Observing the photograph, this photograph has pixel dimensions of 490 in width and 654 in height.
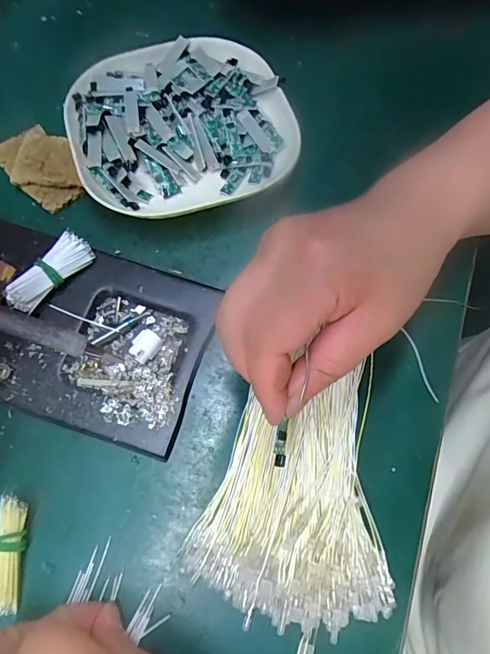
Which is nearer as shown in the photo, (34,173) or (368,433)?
(368,433)

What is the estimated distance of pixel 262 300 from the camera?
0.167 meters

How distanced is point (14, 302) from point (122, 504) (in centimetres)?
12.2

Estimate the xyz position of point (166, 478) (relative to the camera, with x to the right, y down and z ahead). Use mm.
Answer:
(-42, 81, 235)

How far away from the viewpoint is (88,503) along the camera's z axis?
0.230 metres

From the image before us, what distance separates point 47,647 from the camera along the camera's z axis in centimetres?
16.9

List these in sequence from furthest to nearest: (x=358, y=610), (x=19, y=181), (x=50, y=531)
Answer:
1. (x=19, y=181)
2. (x=50, y=531)
3. (x=358, y=610)

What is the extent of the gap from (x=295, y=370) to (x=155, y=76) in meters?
0.233

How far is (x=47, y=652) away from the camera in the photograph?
16.8cm

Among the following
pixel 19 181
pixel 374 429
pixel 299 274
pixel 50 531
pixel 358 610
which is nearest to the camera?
pixel 299 274

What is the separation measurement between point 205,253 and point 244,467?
0.435 ft

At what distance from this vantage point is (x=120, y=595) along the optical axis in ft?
0.708

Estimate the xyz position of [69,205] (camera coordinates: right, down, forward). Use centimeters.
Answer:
(-11.2, -7.8, 28.2)

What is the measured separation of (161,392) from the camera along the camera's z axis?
0.785 ft

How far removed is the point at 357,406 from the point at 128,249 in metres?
0.169

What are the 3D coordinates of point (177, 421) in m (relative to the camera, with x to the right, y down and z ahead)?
(-0.036, 0.050, 0.234)

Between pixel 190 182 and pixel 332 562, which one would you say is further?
pixel 190 182

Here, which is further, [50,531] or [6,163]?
[6,163]

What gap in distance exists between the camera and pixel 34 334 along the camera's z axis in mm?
146

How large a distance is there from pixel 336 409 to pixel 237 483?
6.6cm

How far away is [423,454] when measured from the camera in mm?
237

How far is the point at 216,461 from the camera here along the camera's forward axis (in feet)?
0.782
